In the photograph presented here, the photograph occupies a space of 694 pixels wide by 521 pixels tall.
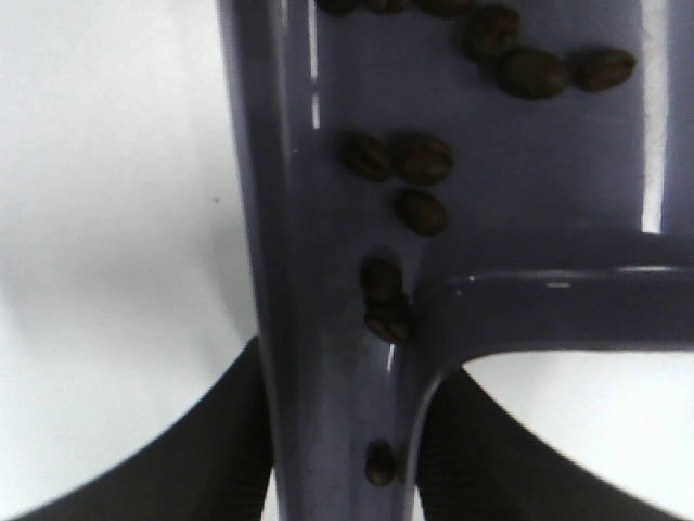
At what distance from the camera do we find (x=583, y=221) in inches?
4.17

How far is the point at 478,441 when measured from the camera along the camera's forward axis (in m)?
0.078

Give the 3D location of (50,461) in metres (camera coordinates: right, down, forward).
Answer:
(-0.077, 0.059, 0.141)

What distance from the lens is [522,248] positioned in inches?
4.24

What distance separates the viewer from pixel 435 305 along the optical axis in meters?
0.111

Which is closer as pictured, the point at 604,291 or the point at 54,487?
the point at 604,291

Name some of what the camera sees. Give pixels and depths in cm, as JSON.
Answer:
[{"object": "coffee bean", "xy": [418, 179], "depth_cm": 9.8}]

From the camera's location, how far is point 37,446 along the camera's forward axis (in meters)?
0.138

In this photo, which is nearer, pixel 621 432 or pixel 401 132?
pixel 401 132

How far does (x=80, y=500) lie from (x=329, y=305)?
6.0 cm

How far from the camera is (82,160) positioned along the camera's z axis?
10.2cm

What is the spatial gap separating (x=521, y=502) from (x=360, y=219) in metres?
0.057

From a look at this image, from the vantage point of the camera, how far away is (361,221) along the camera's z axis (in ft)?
0.344

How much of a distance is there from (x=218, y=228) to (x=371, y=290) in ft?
0.111

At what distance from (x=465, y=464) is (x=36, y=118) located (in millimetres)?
93

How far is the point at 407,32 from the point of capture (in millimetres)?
89

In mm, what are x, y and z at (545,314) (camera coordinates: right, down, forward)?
(41, 16, 109)
